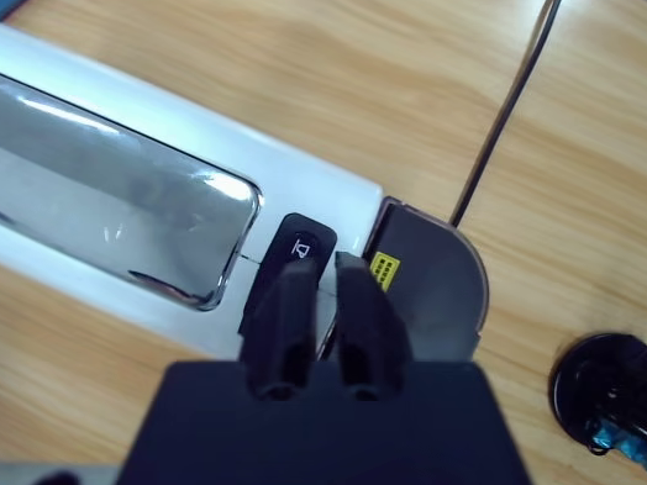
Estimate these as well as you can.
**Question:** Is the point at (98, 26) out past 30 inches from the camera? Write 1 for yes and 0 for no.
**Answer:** 0

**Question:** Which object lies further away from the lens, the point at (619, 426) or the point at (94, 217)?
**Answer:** the point at (619, 426)

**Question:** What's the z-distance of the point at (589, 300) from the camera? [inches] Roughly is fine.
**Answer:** 13 inches

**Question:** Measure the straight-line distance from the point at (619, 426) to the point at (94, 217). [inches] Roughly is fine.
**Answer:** 16 inches

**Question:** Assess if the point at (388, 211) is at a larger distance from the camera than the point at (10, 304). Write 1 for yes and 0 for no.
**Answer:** 0

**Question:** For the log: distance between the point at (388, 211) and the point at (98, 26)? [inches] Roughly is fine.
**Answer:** 14 inches

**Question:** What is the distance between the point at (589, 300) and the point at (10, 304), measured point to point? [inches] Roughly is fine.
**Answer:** 22 inches

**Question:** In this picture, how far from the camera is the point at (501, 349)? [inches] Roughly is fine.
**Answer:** 13 inches

